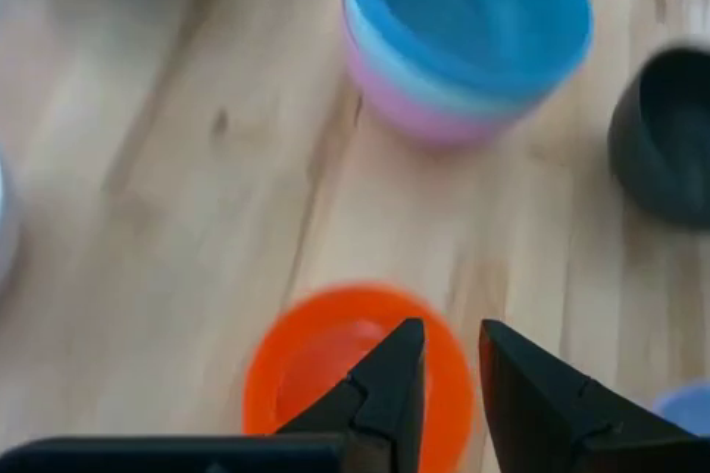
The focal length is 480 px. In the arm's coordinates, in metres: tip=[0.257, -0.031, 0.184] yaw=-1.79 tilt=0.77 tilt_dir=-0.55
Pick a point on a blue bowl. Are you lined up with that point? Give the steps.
Blue bowl: pixel (499, 38)
Where the gripper would land if lowered vertically: (334, 400)
Gap right in the image ~ 0.089 m
Gap up in the image ~ 0.233 m
Image right, in the arm's axes = (cos(yaw), sin(yaw)) = (cos(-1.79), sin(-1.79)) = (-0.217, -0.976)
Image up, in the arm's axes = (-sin(yaw), cos(yaw)) = (0.976, -0.217)
Move = gap right * image right + gap up * image up = 0.089 * (-0.217, -0.976) + 0.233 * (0.976, -0.217) = (0.208, -0.137) m
New position = tip + move = (0.257, -0.031) + (0.208, -0.137) = (0.465, -0.168) m
Distance to move = sqrt(0.208**2 + (-0.137)**2) = 0.249 m
Lined up (within 0.02 m)? 0.249 >= 0.02, so no
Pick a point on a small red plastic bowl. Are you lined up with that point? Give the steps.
Small red plastic bowl: pixel (338, 323)
Where the gripper would land if lowered vertically: (334, 400)
Gap right in the image ~ -0.002 m
Gap up in the image ~ 0.042 m
Image right, in the arm's axes = (cos(yaw), sin(yaw)) = (cos(-1.79), sin(-1.79)) = (-0.217, -0.976)
Image up, in the arm's axes = (-sin(yaw), cos(yaw)) = (0.976, -0.217)
Move = gap right * image right + gap up * image up = -0.002 * (-0.217, -0.976) + 0.042 * (0.976, -0.217) = (0.041, -0.007) m
New position = tip + move = (0.257, -0.031) + (0.041, -0.007) = (0.298, -0.038) m
Distance to move = sqrt(0.041**2 + (-0.007)**2) = 0.042 m
Lined up (within 0.02 m)? 0.042 >= 0.02, so no
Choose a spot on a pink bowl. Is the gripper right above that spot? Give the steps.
Pink bowl: pixel (429, 125)
Where the gripper would land if lowered vertically: (334, 400)
Gap right in the image ~ 0.038 m
Gap up in the image ~ 0.154 m
Image right, in the arm's axes = (cos(yaw), sin(yaw)) = (cos(-1.79), sin(-1.79)) = (-0.217, -0.976)
Image up, in the arm's axes = (-sin(yaw), cos(yaw)) = (0.976, -0.217)
Move = gap right * image right + gap up * image up = 0.038 * (-0.217, -0.976) + 0.154 * (0.976, -0.217) = (0.142, -0.071) m
New position = tip + move = (0.257, -0.031) + (0.142, -0.071) = (0.399, -0.102) m
Distance to move = sqrt(0.142**2 + (-0.071)**2) = 0.159 m
Lined up (within 0.02 m)? 0.159 >= 0.02, so no
